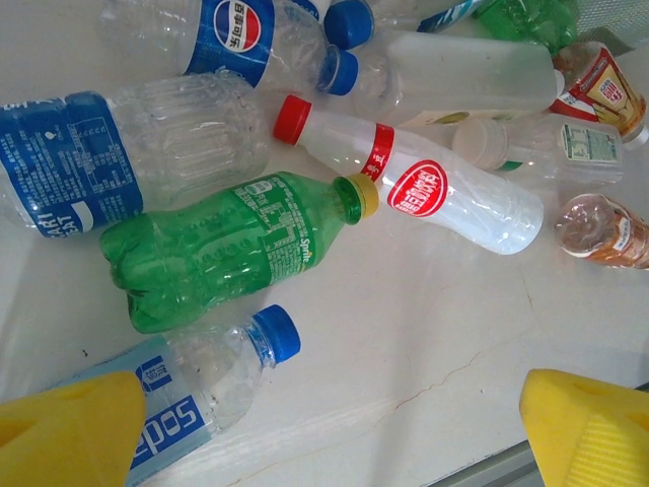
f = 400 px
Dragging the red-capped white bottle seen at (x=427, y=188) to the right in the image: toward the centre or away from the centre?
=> away from the centre
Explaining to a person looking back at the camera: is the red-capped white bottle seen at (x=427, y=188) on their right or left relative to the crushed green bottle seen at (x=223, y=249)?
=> left
